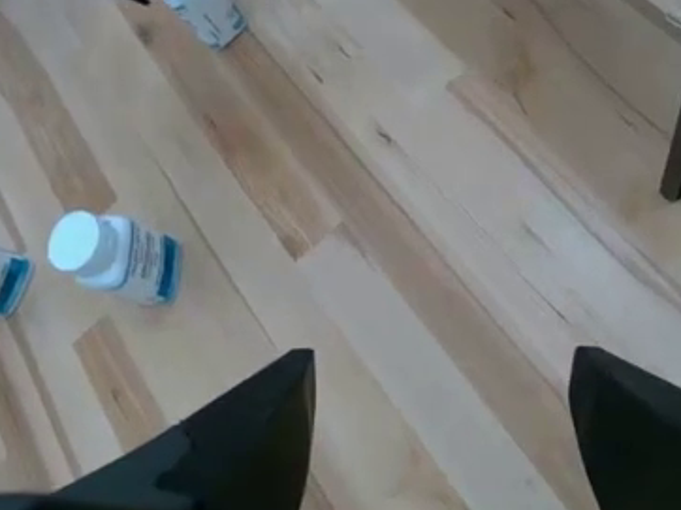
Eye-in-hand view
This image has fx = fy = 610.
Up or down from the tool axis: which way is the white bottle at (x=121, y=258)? down
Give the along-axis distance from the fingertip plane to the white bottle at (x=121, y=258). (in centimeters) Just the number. 26.9
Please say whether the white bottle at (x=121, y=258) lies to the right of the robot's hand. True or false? False
